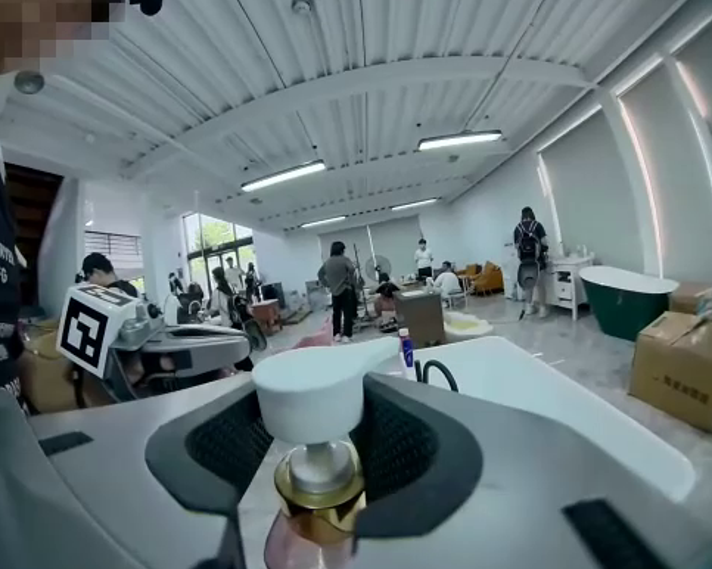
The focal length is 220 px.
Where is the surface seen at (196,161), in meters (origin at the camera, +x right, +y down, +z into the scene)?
(-1.766, -1.381, 1.855)

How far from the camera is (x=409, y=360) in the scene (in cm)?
135.2

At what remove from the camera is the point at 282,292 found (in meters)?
5.649

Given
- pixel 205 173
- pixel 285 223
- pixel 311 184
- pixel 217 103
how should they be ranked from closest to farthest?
pixel 217 103 < pixel 205 173 < pixel 311 184 < pixel 285 223

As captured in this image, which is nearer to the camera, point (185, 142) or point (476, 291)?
point (185, 142)

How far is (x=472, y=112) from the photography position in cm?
225.2

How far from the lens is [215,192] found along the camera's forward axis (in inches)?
117.70

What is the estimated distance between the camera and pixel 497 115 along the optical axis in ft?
7.731

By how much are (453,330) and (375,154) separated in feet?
9.107

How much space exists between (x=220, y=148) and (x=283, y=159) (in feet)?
2.983

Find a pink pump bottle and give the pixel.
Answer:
(308, 476)

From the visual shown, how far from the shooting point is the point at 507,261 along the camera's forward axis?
4332 mm

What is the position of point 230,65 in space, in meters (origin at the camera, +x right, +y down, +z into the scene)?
(-0.869, -1.625, 1.006)

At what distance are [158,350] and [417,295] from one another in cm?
268.7

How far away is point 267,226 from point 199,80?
388.4 centimetres

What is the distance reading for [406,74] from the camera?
1393mm

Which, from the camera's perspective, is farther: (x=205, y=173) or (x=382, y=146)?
(x=382, y=146)

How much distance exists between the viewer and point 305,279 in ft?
18.528
